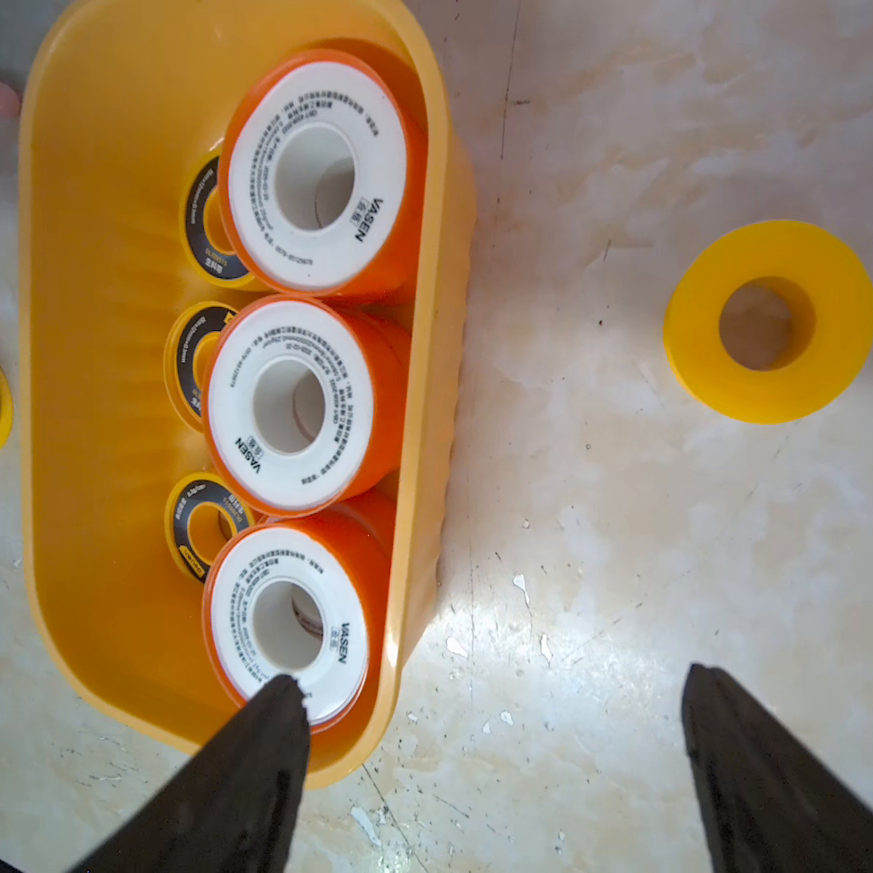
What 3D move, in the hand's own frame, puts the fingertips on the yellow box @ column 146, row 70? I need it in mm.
It's 134mm left, 116mm up and 155mm forward in the gripper's frame.
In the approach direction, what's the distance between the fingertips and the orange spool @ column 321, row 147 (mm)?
About 125mm.
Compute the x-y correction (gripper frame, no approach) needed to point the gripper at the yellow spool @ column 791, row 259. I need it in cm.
You'd move 8.8cm right and 6.3cm up.
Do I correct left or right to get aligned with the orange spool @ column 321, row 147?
Going by the photo, left.
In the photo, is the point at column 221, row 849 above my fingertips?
No.
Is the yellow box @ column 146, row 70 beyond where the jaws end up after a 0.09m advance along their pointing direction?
Yes
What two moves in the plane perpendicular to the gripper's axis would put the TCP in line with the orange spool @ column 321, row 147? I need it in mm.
It's 62mm left and 92mm up.
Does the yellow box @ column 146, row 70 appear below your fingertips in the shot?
No.
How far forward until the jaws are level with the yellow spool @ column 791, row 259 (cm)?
9.2cm in the pointing direction.
